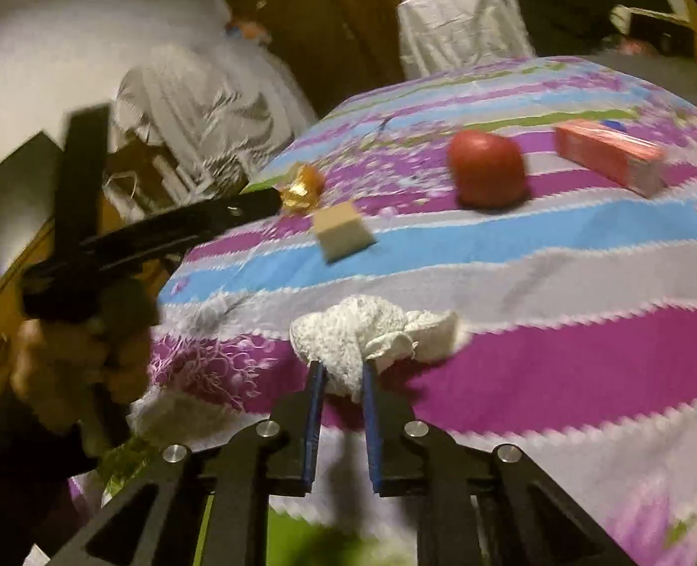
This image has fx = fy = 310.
For the point at [427, 355] and the point at [536, 424], whose distance to the camera is larger?
point at [427, 355]
The point at [265, 358] is how far from the camera? Use millimetres. A rough figure will do. Just the number.
193
the point at [250, 370] further from lens than the point at [251, 112]
No
Estimate the camera's range to the point at [591, 345]. Use millimetres. A rough figure will do. Just the number.
108
Distance from the point at [591, 345] to the point at [251, 112]? Use millimetres. A rough figure will do. Just the number.
1587
